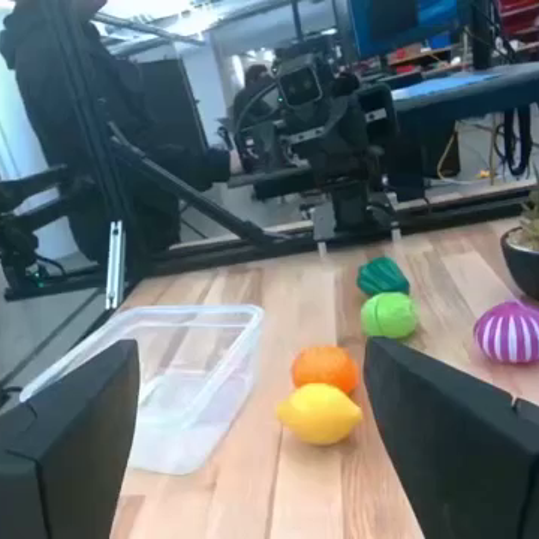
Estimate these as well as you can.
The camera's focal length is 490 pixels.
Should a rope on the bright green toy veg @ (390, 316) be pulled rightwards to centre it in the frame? no
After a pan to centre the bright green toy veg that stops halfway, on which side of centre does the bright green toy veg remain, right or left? right
